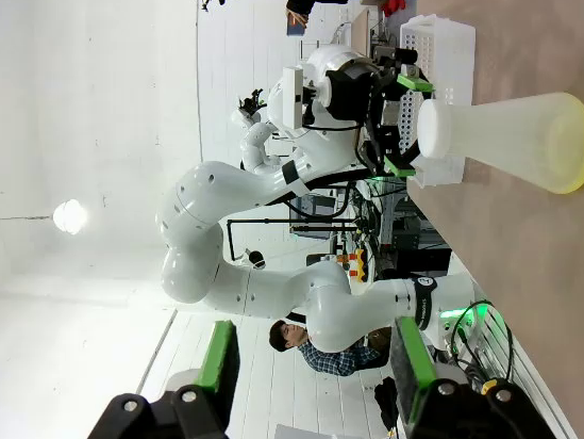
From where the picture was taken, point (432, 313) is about 0.802 meters away.
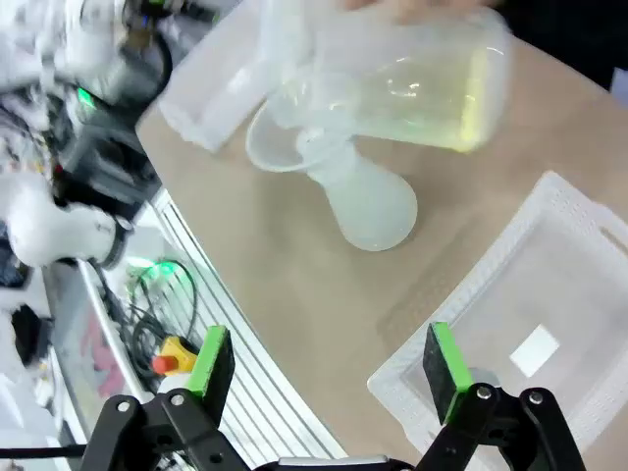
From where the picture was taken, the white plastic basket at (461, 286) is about 0.315 meters away.
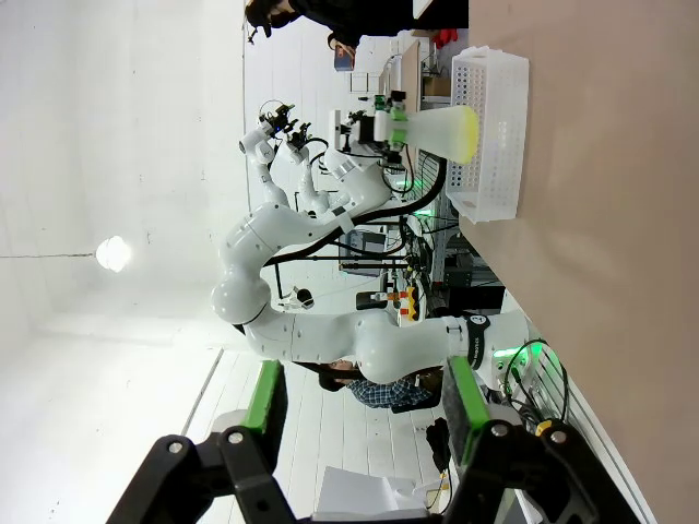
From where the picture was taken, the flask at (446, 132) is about 0.624 meters away.
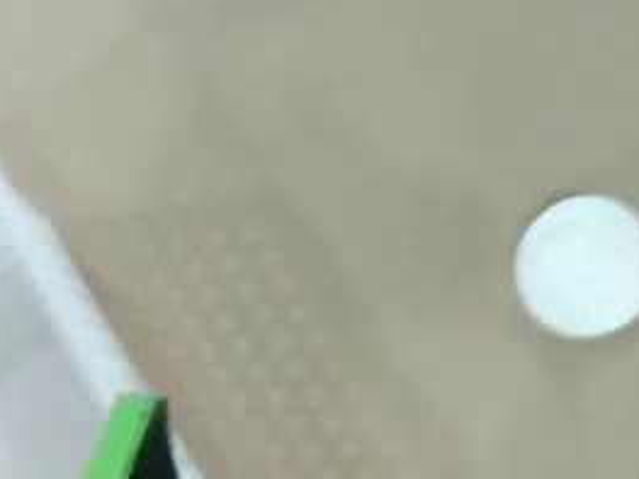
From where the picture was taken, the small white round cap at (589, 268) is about 0.322 meters away.
